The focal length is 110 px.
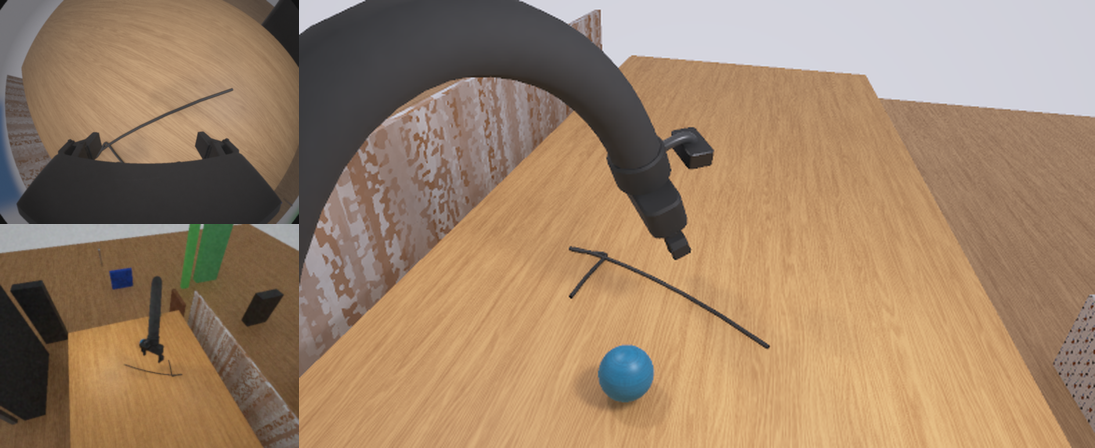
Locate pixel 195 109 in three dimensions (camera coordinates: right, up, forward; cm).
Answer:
(9.6, 0.4, 22.5)

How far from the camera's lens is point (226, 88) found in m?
0.210

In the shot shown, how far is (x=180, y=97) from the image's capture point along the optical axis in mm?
232

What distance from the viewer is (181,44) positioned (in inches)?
9.27

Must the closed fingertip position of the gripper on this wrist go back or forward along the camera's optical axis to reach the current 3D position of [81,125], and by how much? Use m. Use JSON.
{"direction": "forward", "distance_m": 0.169}

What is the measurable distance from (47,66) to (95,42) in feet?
1.102

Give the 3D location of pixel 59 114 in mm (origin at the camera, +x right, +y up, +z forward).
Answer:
(-323, -8, 314)

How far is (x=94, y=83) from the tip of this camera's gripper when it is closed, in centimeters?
25.0

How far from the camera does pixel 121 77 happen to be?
264mm

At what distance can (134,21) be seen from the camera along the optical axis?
267 millimetres

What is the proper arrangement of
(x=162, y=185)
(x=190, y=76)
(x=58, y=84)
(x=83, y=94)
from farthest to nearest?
(x=58, y=84) > (x=83, y=94) > (x=190, y=76) > (x=162, y=185)

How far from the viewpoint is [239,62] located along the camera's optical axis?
20.1 centimetres

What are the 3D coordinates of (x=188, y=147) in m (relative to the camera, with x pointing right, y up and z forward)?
(0.083, -0.076, 0.224)

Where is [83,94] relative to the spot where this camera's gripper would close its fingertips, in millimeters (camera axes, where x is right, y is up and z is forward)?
(-194, 84, 172)

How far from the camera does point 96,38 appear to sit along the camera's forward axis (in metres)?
0.295

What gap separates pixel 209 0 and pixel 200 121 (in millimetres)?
437

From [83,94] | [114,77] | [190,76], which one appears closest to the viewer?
[190,76]

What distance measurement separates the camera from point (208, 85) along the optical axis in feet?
0.720

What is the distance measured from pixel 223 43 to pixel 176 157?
312 millimetres

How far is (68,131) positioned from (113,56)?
27.6cm

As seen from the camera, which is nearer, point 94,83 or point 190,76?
point 190,76

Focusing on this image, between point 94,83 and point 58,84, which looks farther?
point 58,84

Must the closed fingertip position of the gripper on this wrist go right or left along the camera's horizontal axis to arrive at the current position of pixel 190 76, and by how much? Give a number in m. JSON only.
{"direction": "right", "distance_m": 0.091}

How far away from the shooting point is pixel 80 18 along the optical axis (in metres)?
0.337

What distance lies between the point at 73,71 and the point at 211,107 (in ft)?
1.403

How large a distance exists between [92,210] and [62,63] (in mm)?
508
